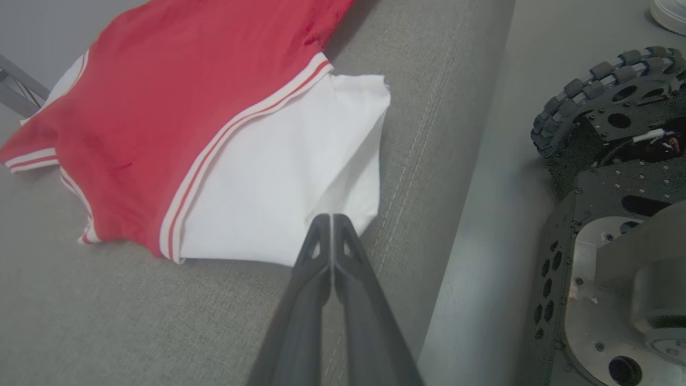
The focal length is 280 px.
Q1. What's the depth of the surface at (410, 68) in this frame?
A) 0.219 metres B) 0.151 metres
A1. A

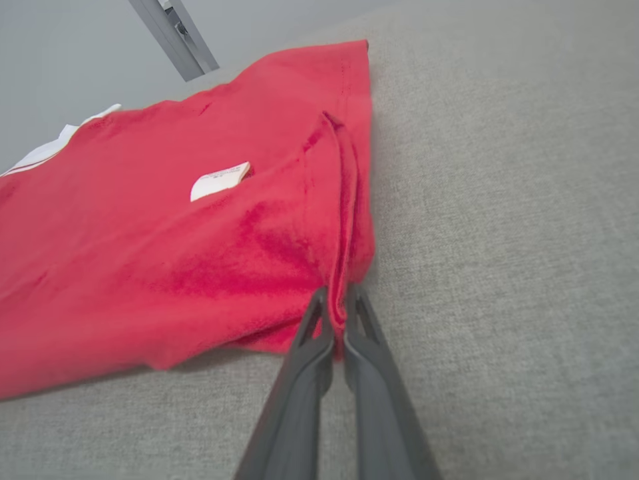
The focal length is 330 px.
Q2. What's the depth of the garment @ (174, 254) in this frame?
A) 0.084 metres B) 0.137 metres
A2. B

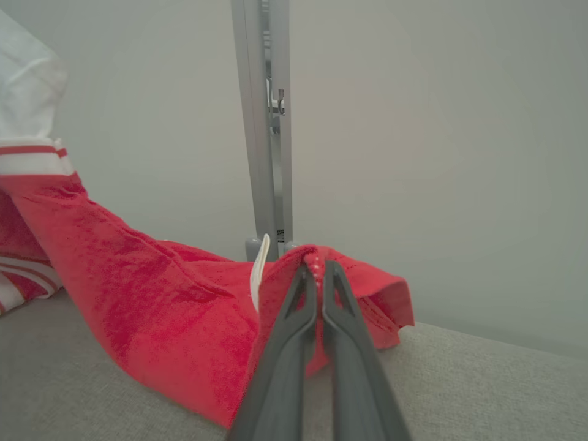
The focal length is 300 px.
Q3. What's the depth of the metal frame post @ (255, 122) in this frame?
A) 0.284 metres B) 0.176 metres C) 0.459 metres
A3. C

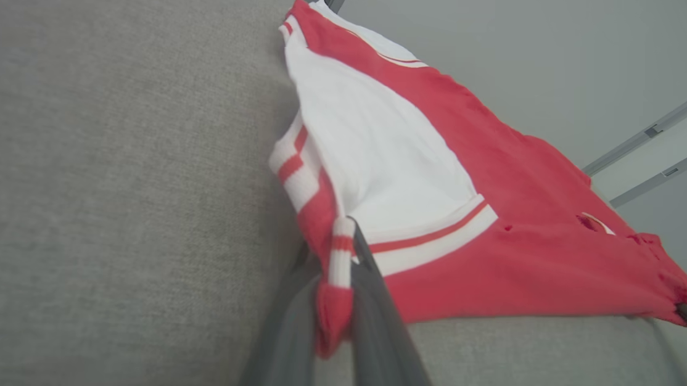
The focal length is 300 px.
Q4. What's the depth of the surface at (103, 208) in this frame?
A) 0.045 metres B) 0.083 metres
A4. B

